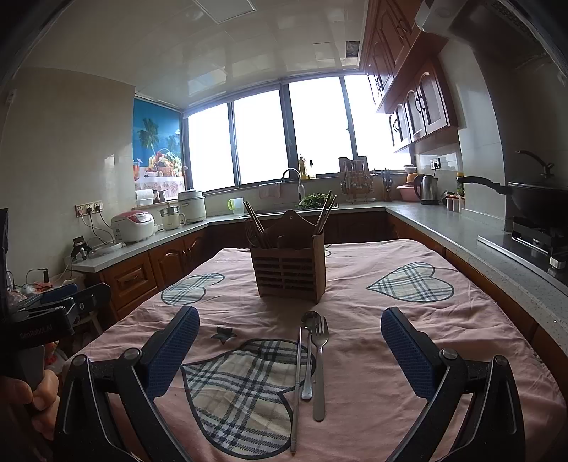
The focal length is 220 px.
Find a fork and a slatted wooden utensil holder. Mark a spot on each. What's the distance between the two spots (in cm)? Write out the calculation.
Fork: pixel (320, 336), depth: about 32.3 cm
Slatted wooden utensil holder: pixel (290, 273), depth: about 44.4 cm
Gap in the image plane: about 9.7 cm
Depth gap = 44.4 - 32.3 = 12.1 cm
Straight-line distance = sqrt(gap in the image plane^2 + depth gap^2) = sqrt(9.7^2 + 12.1^2) = 15.5 cm
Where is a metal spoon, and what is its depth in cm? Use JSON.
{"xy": [310, 320], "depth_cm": 35.8}
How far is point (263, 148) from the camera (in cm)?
229.0
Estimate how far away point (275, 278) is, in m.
0.461
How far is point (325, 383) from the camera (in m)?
0.230
